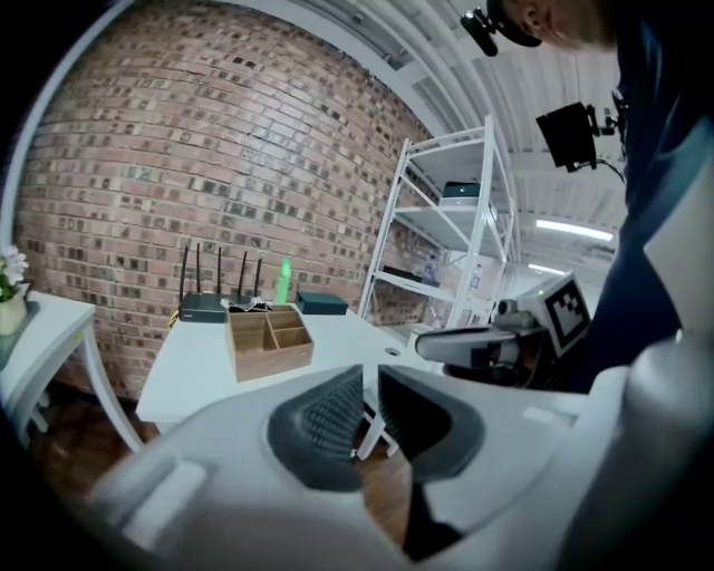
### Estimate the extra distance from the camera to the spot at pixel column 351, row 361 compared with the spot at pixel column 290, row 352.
0.123 m

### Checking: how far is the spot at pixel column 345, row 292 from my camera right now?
1.023 m

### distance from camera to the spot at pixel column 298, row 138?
0.620 m

